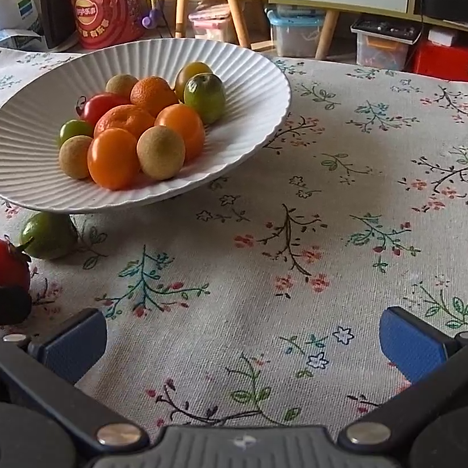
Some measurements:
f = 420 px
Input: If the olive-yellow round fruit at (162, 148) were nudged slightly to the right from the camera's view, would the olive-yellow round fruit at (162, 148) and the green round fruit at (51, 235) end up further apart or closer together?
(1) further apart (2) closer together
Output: (1) further apart
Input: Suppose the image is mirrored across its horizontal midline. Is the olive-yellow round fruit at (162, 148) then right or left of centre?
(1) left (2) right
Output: (1) left
